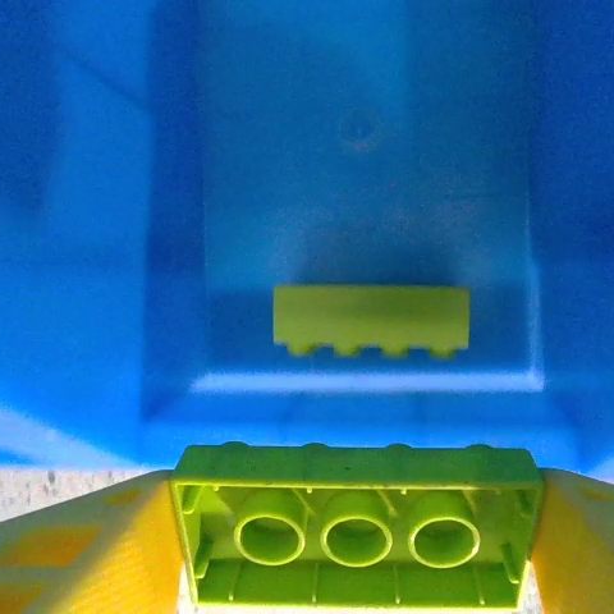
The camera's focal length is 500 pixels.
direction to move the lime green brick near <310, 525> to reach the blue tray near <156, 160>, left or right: left
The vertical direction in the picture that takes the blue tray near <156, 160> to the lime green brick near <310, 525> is down.
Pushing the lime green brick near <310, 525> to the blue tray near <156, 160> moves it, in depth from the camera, farther
